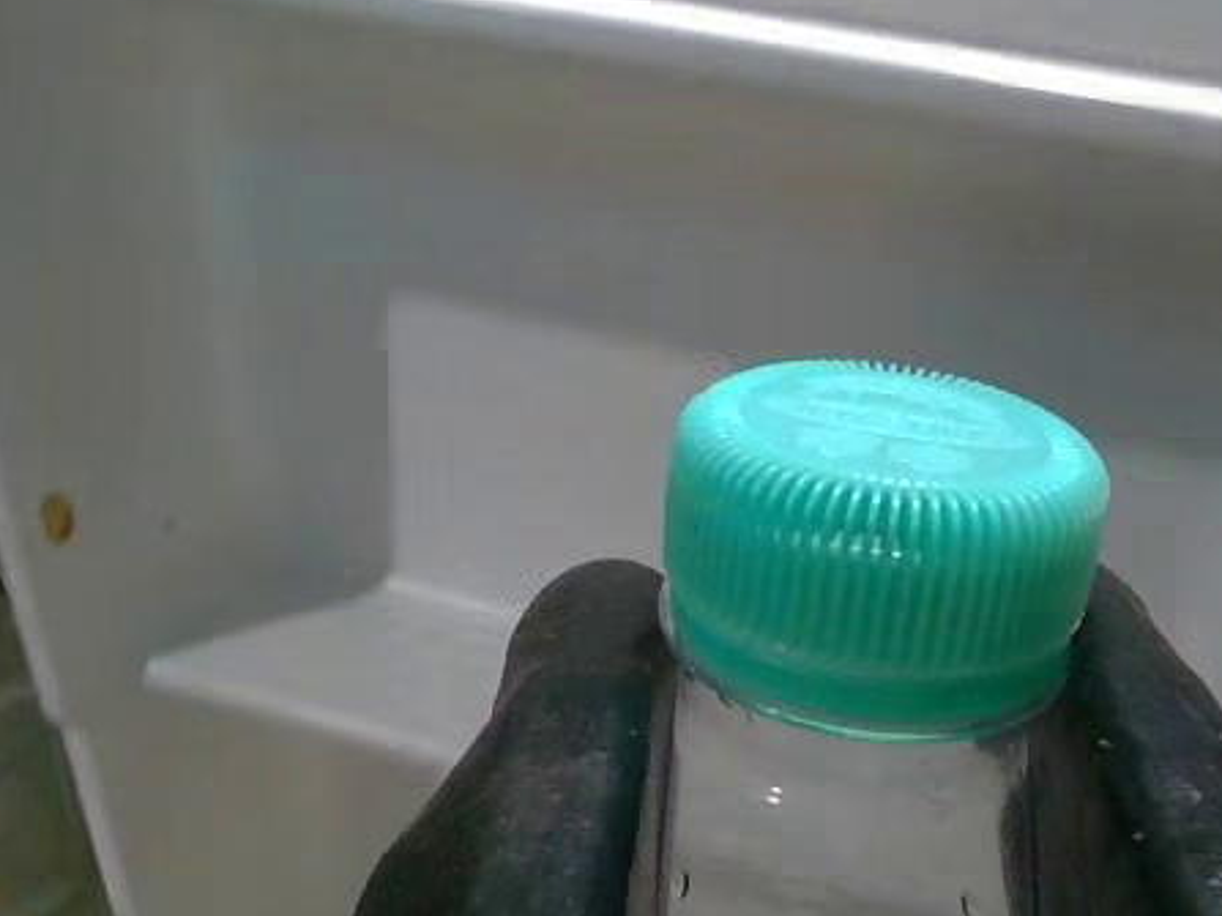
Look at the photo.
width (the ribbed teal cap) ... 3.0 centimetres
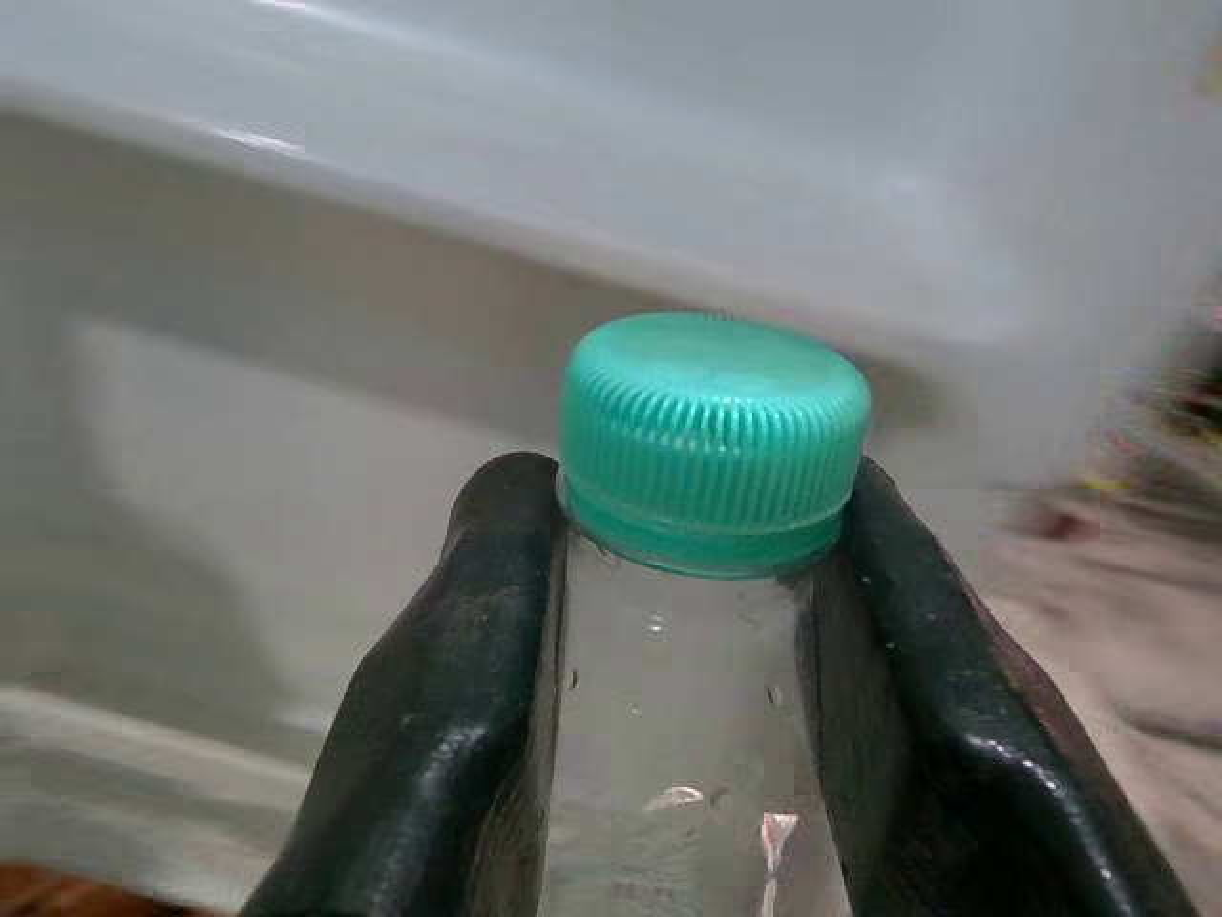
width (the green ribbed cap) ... 3.0 centimetres
